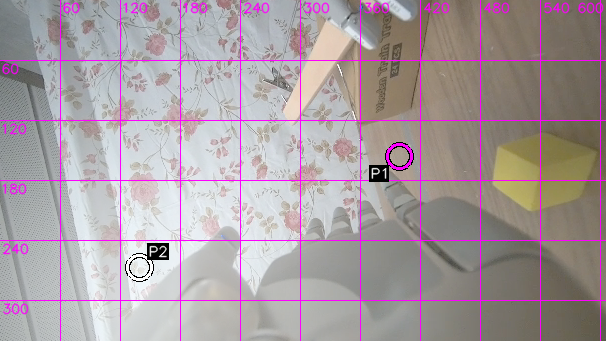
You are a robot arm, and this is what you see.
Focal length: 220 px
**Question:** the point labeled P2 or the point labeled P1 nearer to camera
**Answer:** The point labeled P1

